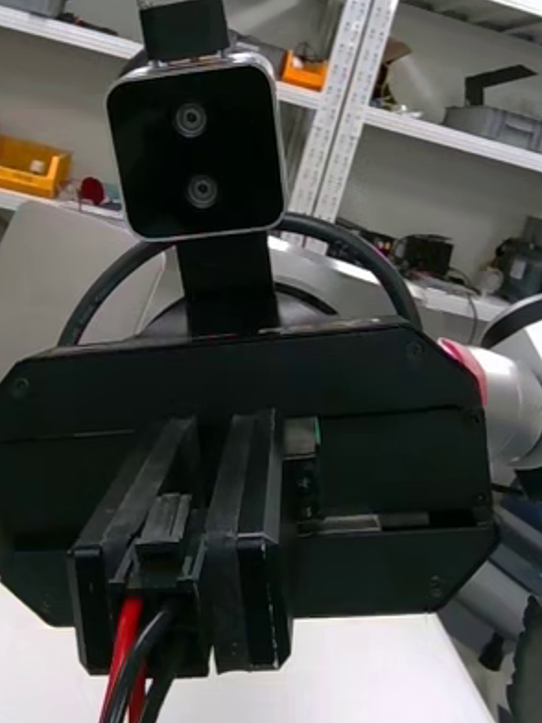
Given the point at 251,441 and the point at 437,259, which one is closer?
the point at 251,441

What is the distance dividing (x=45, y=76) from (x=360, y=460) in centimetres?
269.4

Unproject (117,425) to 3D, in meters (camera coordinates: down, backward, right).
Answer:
(0.015, -0.177, -0.038)

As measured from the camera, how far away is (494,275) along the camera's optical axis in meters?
2.929

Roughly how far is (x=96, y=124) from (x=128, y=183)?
2.600 metres

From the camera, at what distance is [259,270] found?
20.8 centimetres

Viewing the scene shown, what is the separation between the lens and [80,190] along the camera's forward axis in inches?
96.64

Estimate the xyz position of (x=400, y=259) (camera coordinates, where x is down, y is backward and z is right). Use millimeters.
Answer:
(-399, -2815, 498)

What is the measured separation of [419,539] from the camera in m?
0.168

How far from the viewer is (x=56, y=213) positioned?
4.784 feet

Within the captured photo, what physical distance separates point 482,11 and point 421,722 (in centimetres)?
252.1

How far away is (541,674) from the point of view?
0.102 m

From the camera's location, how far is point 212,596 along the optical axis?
0.105 metres

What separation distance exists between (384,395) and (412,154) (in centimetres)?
287.3

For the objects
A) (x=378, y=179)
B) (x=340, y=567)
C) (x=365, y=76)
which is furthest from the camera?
(x=378, y=179)

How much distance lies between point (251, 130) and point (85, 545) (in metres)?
0.112

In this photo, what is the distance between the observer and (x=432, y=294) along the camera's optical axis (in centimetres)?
263.9

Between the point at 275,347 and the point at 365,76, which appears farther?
the point at 365,76

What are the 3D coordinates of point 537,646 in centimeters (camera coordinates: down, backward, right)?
(3.8, -10.4, 3.6)

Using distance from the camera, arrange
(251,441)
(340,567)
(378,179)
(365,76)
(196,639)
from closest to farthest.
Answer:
(196,639) < (251,441) < (340,567) < (365,76) < (378,179)

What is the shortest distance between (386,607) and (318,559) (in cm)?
1.9

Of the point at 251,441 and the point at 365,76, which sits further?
the point at 365,76

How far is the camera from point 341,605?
0.173m
